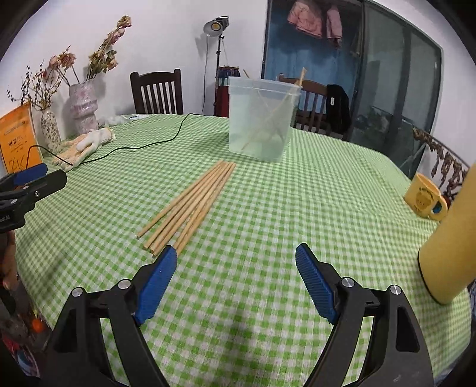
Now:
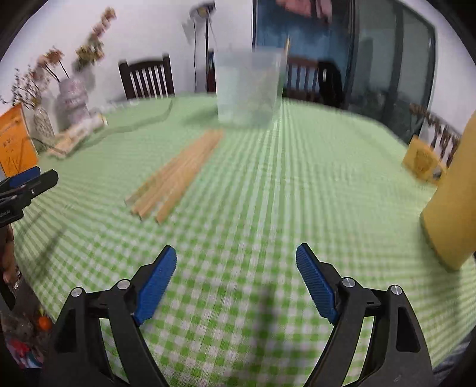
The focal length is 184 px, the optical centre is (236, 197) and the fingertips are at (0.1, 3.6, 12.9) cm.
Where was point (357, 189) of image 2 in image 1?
[360, 225]
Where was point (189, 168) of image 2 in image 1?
[200, 202]
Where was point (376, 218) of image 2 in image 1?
[376, 254]
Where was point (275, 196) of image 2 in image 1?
[284, 235]
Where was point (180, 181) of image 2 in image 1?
[192, 218]
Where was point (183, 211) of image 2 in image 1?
[195, 251]
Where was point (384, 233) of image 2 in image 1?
[382, 268]
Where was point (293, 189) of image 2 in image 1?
[301, 228]
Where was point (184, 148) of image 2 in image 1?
[195, 178]
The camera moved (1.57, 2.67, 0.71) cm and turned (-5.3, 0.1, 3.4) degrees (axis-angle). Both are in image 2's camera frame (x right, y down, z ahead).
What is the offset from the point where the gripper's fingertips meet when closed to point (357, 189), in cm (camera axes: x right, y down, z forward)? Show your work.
Same point in image 1: (360, 225)
Lens distortion: too large to triangulate
Depth ≈ 23.5 cm
Right of the camera ≈ 18.4 cm
Down from the camera ≈ -1.3 cm
Offset = (right, down, depth) - fingertips = (18.4, -1.3, 23.5) - (0.1, 3.6, 12.9) = (18.3, -4.9, 10.6) cm
Between the fingers? no
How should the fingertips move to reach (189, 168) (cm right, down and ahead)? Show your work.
Same point in image 1: (200, 202)
Lens distortion: small
Without the rotation = (200, 202) rotated by (5.3, -0.1, -3.4) degrees = (199, 187)
Disparity in y = 187 - 168 = 19 px
Pixels from centre = 187 - 197 = -10 px
Depth = (focal length · move down - pixels from centre · move ahead) / disparity = (184 · 2.67 - (-10) · 0.71) / 19 = (491.28 - (-7.1)) / 19 = 498.38 / 19 = 26.2 cm
Right of the camera ≈ -6.9 cm
Down from the camera ≈ -4.3 cm
Offset = (right, down, depth) - fingertips = (-6.9, -4.3, 26.2) - (0.1, 3.6, 12.9) = (-7.0, -7.9, 13.3) cm
Between the fingers? no
